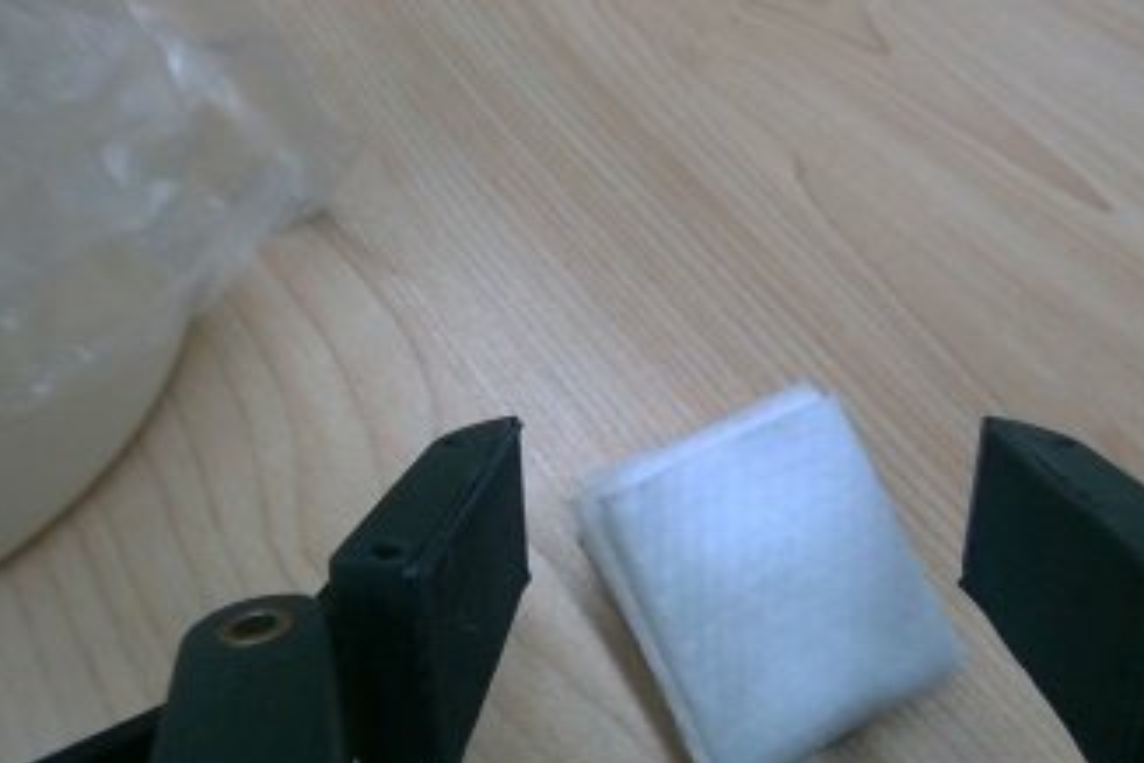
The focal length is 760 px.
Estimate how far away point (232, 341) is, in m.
0.151
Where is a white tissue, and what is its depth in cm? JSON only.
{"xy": [743, 544], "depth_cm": 11.4}
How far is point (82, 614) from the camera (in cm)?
12.5
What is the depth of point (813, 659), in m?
0.112
